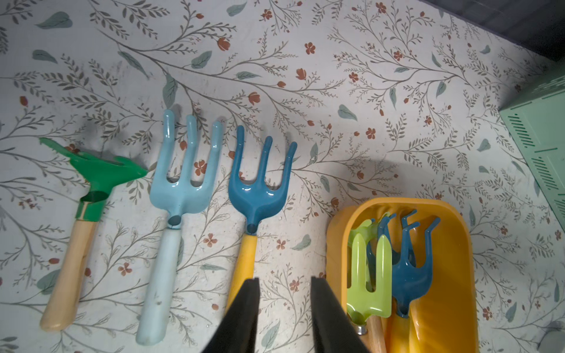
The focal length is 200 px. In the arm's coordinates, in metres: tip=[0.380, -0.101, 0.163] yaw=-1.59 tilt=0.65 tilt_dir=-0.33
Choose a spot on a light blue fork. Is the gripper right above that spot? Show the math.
Light blue fork: at (183, 183)
Spot straight below the gripper: (255, 243)
Offset right in the picture ≈ -0.079 m
Offset up in the picture ≈ 0.062 m
Picture right, in the arm's axes = (cos(yaw), sin(yaw)) = (cos(-1.59), sin(-1.59)) = (-0.019, -1.000)
Picture up, in the arm's axes = (-sin(yaw), cos(yaw)) = (1.000, -0.019)
Move = offset right × picture right + offset up × picture up = -0.079 × (-0.019, -1.000) + 0.062 × (1.000, -0.019) = (0.064, 0.078) m
Target = tip + move = (0.380, -0.101) + (0.064, 0.078) = (0.444, -0.023) m
Length of the move = √(0.064² + 0.078²) = 0.101 m
Lined up (within 0.02 m)? 0.101 ≥ 0.02, so no
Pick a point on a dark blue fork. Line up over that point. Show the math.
Dark blue fork: at (260, 189)
Spot straight below the gripper: (255, 243)
Offset right in the picture ≈ 0.006 m
Offset up in the picture ≈ 0.057 m
Picture right, in the arm's axes = (cos(yaw), sin(yaw)) = (cos(-1.59), sin(-1.59)) = (-0.019, -1.000)
Picture up, in the arm's axes = (-sin(yaw), cos(yaw)) = (1.000, -0.019)
Move = offset right × picture right + offset up × picture up = 0.006 × (-0.019, -1.000) + 0.057 × (1.000, -0.019) = (0.057, -0.007) m
Target = tip + move = (0.380, -0.101) + (0.057, -0.007) = (0.437, -0.108) m
Length of the move = √(0.057² + (-0.007)²) = 0.057 m
Lined up before moving (within 0.02 m)? 0.057 ≥ 0.02, so no
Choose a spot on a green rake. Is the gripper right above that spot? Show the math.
Green rake: at (95, 174)
Spot straight below the gripper: (255, 243)
Offset right in the picture ≈ -0.161 m
Offset up in the picture ≈ 0.069 m
Picture right, in the arm's axes = (cos(yaw), sin(yaw)) = (cos(-1.59), sin(-1.59)) = (-0.019, -1.000)
Picture up, in the arm's axes = (-sin(yaw), cos(yaw)) = (1.000, -0.019)
Move = offset right × picture right + offset up × picture up = -0.161 × (-0.019, -1.000) + 0.069 × (1.000, -0.019) = (0.072, 0.160) m
Target = tip + move = (0.380, -0.101) + (0.072, 0.160) = (0.452, 0.059) m
Length of the move = √(0.072² + 0.160²) = 0.175 m
Lined up (within 0.02 m)? 0.175 ≥ 0.02, so no
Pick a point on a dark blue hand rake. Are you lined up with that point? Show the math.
Dark blue hand rake: at (410, 275)
Spot straight below the gripper: (255, 243)
Offset right in the picture ≈ 0.197 m
Offset up in the picture ≈ -0.045 m
Picture right, in the arm's axes = (cos(yaw), sin(yaw)) = (cos(-1.59), sin(-1.59)) = (-0.019, -1.000)
Picture up, in the arm's axes = (-sin(yaw), cos(yaw)) = (1.000, -0.019)
Move = offset right × picture right + offset up × picture up = 0.197 × (-0.019, -1.000) + (-0.045) × (1.000, -0.019) = (-0.049, -0.196) m
Target = tip + move = (0.380, -0.101) + (-0.049, -0.196) = (0.331, -0.297) m
Length of the move = √((-0.049)² + (-0.196)²) = 0.202 m
Lined up (within 0.02 m)? 0.202 ≥ 0.02, so no
